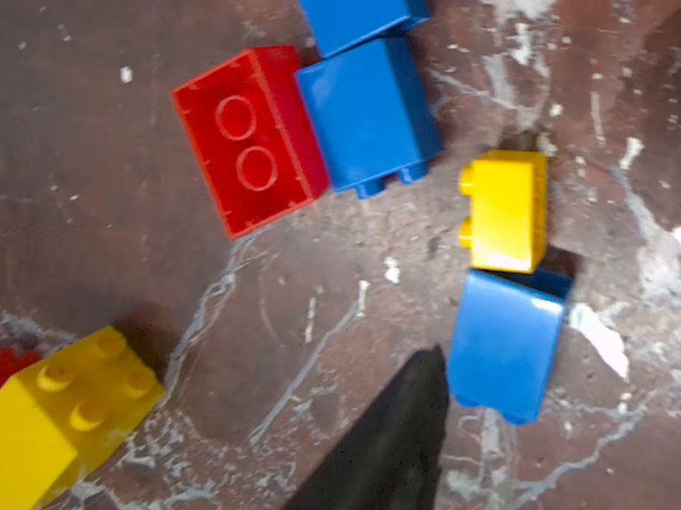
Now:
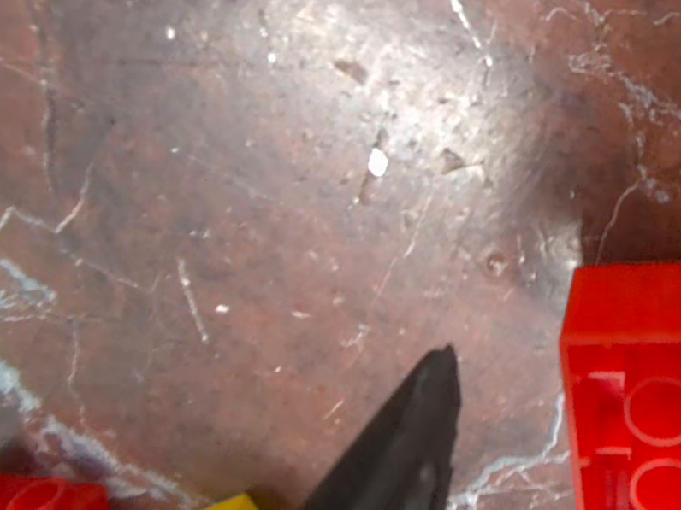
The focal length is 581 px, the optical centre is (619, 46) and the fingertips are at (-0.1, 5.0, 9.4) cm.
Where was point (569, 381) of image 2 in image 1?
[184, 115]
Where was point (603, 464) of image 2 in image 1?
[218, 162]
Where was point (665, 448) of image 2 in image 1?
[245, 141]
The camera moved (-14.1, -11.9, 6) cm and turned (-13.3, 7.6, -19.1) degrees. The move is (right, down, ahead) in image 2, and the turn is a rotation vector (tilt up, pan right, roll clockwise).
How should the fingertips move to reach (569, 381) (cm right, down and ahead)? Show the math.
Match in image 1: (184, 115)
Lens distortion: small
Without the rotation = (184, 115) rotated by (13.3, -7.6, 19.1) degrees = (60, -202)
Shift in y = -202 − 381 = -583 px
Pixels from centre = -202 − 46 = -248 px
Depth = (focal length × move down − pixels from centre × move ahead) / shift = (581 × (-11.9) − (-248) × 6) / (-583) = (-6913.9 − (-1488)) / (-583) = -5425.9 / (-583) = 9.3 cm
Right of the camera ≈ -0.8 cm
Down from the camera ≈ 5.0 cm
From the fingertips = (right, down, depth) − fingertips = (-0.8, 5.0, 9.3) − (-0.1, 5.0, 9.4) = (-0.7, 0.0, -0.1) cm
Is that point where the fingertips would close? yes
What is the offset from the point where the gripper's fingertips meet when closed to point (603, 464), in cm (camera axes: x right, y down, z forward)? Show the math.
Match in image 1: (218, 162)
Lens distortion: small
Without the rotation = (218, 162) rotated by (13.3, -7.6, 19.1) degrees = (94, -134)
Shift in y = -134 − 464 = -598 px
Pixels from centre = -134 − 46 = -180 px
Depth = (focal length × move down − pixels from centre × move ahead) / shift = (581 × (-11.9) − (-180) × 6) / (-598) = (-6913.9 − (-1080)) / (-598) = -5833.9 / (-598) = 9.8 cm
Right of the camera ≈ -0.3 cm
Down from the camera ≈ 6.6 cm
From the fingertips = (right, down, depth) − fingertips = (-0.3, 6.6, 9.8) − (-0.1, 5.0, 9.4) = (-0.2, 1.6, 0.4) cm
Is that point where the fingertips would close? maybe
